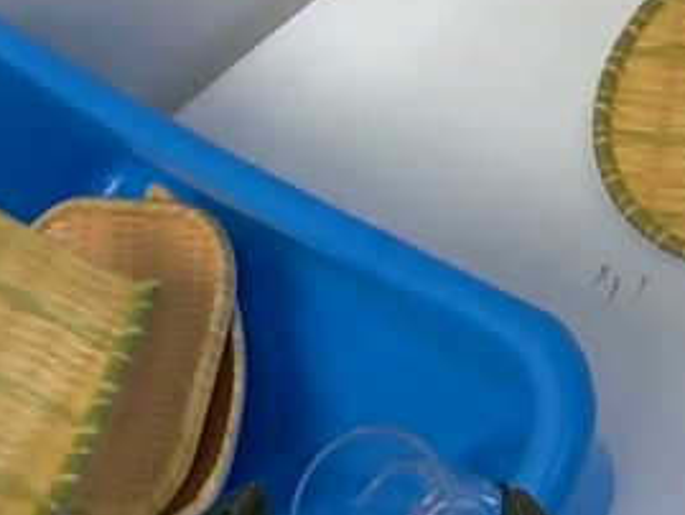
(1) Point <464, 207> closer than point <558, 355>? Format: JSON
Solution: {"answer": false}
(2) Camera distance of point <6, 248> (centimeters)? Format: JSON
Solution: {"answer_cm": 57.2}
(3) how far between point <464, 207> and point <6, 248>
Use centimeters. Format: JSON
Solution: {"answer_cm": 25.5}
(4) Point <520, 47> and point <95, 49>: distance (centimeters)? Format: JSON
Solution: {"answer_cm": 28.4}
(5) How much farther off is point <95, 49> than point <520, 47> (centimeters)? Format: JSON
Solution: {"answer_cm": 11.2}
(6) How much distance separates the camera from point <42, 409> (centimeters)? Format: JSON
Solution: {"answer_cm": 52.2}
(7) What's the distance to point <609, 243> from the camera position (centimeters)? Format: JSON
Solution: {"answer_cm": 50.0}
